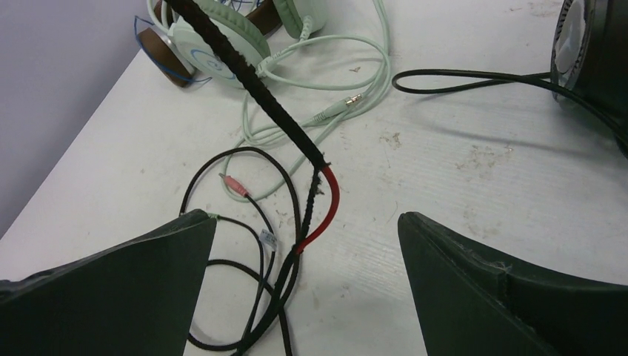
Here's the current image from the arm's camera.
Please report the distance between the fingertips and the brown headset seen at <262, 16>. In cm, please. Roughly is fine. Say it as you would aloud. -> Thirty-three centimetres
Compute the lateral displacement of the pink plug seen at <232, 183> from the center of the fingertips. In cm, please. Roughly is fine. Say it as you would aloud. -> Seven centimetres left
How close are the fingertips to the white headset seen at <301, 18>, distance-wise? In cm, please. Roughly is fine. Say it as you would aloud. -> Twenty-five centimetres
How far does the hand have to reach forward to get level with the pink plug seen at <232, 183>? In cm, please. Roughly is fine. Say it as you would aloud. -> Eleven centimetres
